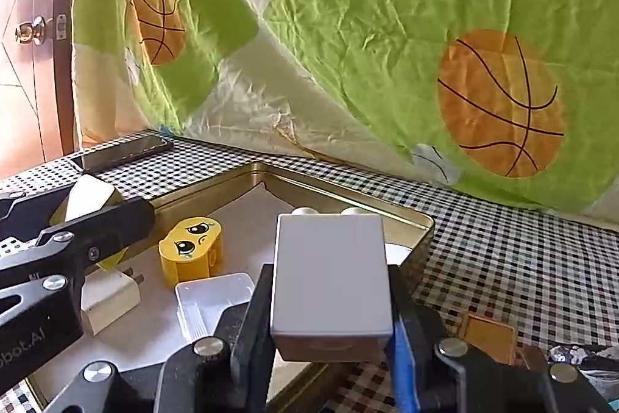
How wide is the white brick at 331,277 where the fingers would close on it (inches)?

roughly 1.2 inches

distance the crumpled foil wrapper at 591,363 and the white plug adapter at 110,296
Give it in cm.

roughly 30.3 centimetres

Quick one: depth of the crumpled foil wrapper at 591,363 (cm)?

roughly 16.2 centimetres

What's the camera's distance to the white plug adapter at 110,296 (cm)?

roughly 20.5 centimetres

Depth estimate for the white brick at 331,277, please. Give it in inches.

roughly 3.8 inches

